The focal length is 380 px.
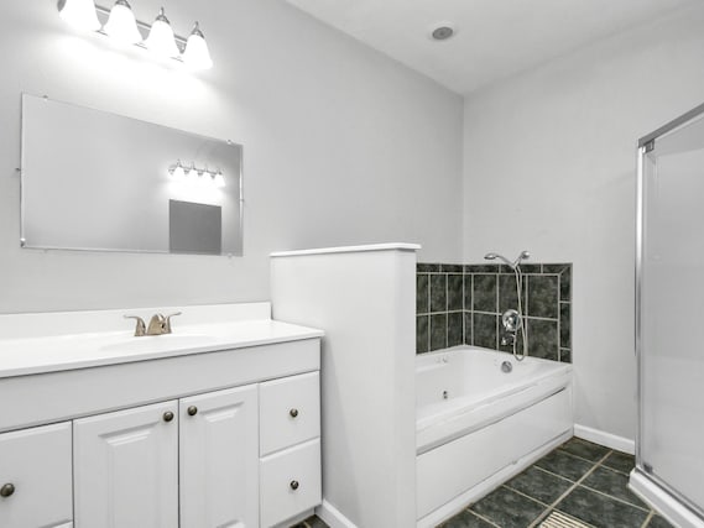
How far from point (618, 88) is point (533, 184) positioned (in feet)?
2.32

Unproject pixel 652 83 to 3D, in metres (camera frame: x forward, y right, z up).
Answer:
(2.14, 1.71, 1.02)

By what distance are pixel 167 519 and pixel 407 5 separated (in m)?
2.55

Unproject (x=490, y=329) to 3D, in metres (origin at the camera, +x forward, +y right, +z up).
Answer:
(2.81, 1.03, -0.49)

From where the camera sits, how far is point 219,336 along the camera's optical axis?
4.98 feet

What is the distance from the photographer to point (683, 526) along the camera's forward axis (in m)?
1.48

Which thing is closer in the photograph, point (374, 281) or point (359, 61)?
point (374, 281)

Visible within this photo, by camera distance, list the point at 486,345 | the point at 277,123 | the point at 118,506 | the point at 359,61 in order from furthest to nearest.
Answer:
the point at 486,345
the point at 359,61
the point at 277,123
the point at 118,506

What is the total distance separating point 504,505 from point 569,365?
1.12 m

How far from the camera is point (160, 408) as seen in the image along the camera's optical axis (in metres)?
1.19

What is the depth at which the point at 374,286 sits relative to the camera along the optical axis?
1.38 metres

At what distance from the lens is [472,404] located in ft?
5.64

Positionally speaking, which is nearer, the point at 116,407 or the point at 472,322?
the point at 116,407

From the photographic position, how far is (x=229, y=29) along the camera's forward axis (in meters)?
1.86

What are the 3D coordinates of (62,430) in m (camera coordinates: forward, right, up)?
(1.04, -0.79, -0.46)

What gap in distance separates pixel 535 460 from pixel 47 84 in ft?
9.34

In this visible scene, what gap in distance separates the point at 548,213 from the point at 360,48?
1.65 meters

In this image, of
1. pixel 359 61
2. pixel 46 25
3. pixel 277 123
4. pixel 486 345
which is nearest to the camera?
pixel 46 25

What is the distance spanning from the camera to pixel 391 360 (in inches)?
51.9

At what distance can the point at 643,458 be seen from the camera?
180cm

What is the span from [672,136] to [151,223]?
235cm

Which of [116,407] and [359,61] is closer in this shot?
[116,407]

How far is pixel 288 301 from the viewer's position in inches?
72.7
